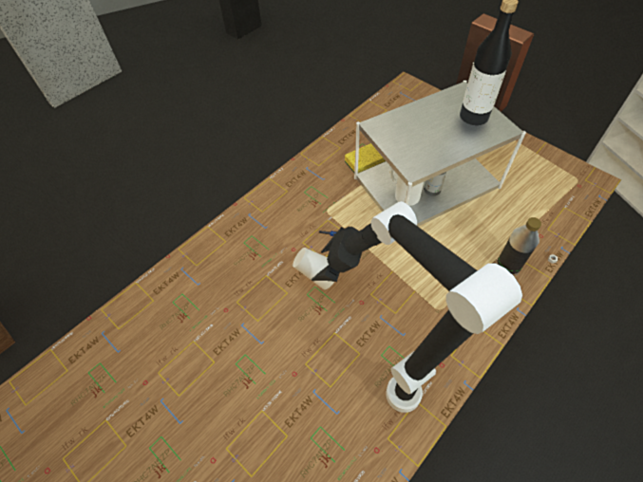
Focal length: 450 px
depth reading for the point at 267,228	125 cm
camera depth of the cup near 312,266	102 cm
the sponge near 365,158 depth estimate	134 cm
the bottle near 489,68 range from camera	101 cm
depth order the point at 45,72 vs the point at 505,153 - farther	The point at 45,72
